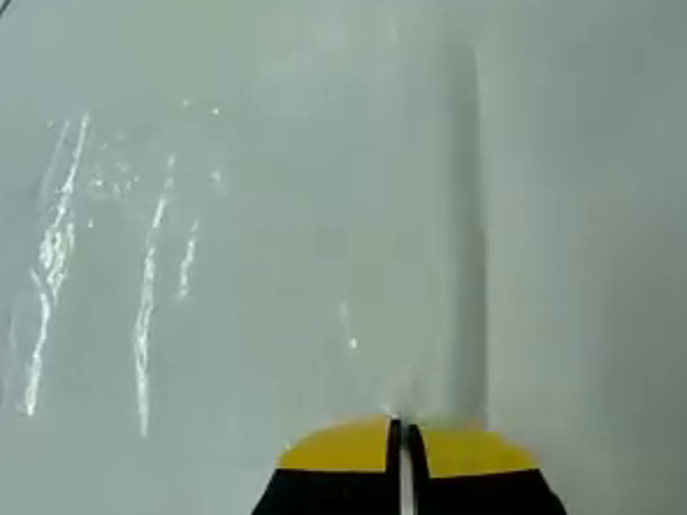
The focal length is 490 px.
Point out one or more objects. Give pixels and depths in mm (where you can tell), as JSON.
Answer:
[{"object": "clear plastic zip bag", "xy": [142, 251]}, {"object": "white worktop", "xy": [616, 237], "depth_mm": 170}]

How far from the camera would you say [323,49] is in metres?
0.232

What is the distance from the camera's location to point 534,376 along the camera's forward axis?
0.163m

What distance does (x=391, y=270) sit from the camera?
0.621 feet

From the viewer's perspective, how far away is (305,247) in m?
0.201

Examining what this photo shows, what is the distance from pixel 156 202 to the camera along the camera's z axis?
22.8cm

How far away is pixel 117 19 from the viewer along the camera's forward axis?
29.1 centimetres

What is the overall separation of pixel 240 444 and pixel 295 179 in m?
0.113

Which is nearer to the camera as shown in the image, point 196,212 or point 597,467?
point 597,467

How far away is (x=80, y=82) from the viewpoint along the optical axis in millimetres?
278

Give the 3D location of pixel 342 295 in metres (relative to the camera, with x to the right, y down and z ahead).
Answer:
(-0.001, 0.015, 0.191)

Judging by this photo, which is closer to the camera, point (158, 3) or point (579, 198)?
point (579, 198)

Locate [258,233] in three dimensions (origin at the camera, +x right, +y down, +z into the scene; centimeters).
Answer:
(-3.6, -1.0, 20.9)

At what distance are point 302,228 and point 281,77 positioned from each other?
0.273ft

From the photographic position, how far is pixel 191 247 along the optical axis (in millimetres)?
215

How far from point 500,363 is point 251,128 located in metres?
0.152

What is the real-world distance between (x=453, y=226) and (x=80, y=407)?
0.191 meters
